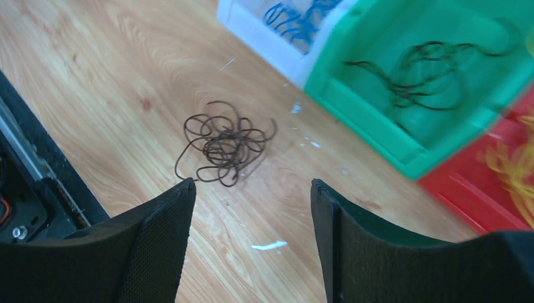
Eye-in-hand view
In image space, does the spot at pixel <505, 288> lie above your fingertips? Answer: no
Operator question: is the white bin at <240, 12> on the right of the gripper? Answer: no
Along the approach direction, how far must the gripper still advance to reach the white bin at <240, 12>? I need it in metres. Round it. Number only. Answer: 0.18
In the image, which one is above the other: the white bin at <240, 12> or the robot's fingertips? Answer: the white bin at <240, 12>
